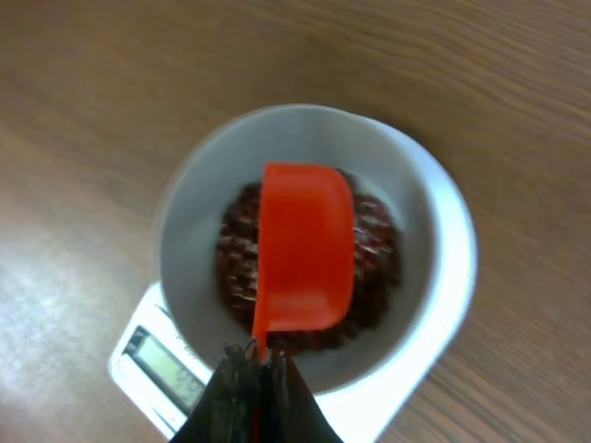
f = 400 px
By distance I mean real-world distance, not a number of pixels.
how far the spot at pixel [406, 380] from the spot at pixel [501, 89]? roughly 0.170 meters
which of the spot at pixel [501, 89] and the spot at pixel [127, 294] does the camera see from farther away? the spot at pixel [127, 294]
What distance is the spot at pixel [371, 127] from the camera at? roughly 0.160 meters
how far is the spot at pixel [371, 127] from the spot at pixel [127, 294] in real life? roughly 0.211 meters
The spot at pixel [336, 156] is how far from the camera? roughly 0.196 meters
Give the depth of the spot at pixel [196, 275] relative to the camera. roughly 0.191 meters
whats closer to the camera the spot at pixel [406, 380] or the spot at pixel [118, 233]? the spot at pixel [406, 380]
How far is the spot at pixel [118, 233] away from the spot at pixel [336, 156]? roughly 0.182 meters
